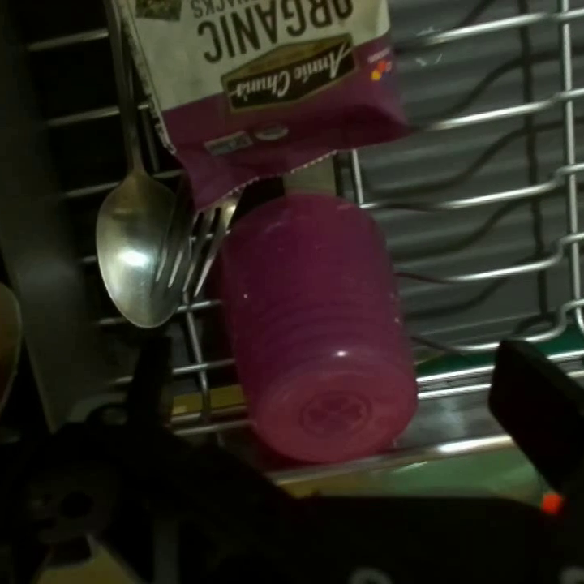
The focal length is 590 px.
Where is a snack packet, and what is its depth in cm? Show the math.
Location: (279, 89)
Opposite edges: (152, 107), (389, 28)
Size in the image = √((389 − 152)² + (107 − 28)²) = 250 px
True size ≈ 8.2 cm
Distance = focal length × true size / size in the image = 590 × 8.2 / 250 = 19.4 cm
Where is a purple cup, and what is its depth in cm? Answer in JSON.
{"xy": [319, 324], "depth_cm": 19.1}
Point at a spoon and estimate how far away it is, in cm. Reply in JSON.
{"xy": [135, 251], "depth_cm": 25.5}
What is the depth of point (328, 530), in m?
0.08
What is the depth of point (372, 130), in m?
0.21
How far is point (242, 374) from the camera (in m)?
0.21
